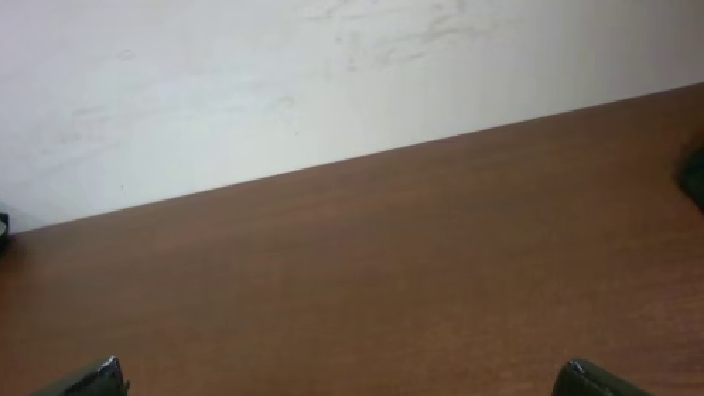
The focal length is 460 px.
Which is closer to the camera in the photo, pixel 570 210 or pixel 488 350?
pixel 488 350

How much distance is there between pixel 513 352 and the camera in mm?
297

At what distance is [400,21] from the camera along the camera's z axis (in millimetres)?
555

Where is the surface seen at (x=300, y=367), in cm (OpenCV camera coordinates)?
(-3.7, 12.2, 32.7)

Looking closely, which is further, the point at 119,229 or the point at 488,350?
the point at 119,229

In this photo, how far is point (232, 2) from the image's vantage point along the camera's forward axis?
0.540 m

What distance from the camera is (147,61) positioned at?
1.857 feet

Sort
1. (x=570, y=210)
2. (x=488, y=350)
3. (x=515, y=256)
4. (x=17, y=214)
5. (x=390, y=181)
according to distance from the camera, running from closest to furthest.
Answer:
(x=488, y=350), (x=515, y=256), (x=570, y=210), (x=390, y=181), (x=17, y=214)

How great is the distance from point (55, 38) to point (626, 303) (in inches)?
25.71

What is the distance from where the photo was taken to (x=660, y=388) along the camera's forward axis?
256 millimetres

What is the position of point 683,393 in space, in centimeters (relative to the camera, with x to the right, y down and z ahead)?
(18.1, 10.7, 25.0)

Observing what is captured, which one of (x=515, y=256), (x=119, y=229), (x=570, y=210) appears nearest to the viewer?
(x=515, y=256)

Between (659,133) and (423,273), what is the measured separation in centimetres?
32.7

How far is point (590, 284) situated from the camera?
1.100ft

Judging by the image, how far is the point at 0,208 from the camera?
65.2 centimetres

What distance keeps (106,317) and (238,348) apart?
0.167 meters

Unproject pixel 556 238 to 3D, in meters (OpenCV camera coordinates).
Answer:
(0.172, 0.034, 0.389)

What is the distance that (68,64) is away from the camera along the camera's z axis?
56.4cm

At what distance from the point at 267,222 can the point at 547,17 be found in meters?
0.412

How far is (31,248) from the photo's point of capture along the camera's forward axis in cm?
60.9

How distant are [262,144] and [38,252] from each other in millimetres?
331

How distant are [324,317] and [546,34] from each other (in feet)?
1.442

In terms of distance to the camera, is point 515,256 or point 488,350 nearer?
point 488,350
